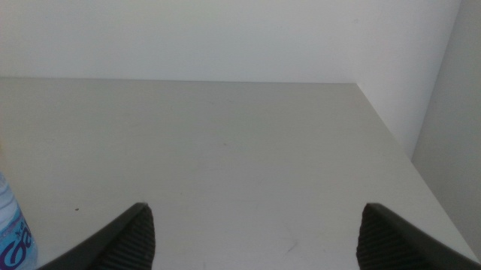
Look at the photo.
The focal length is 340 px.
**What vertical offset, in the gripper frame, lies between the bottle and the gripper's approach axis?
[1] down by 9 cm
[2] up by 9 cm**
[1]

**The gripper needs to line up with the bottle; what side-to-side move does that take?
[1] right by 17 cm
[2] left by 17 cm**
[2]

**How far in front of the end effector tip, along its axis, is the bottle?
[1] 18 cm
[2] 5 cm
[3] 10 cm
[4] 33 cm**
[3]

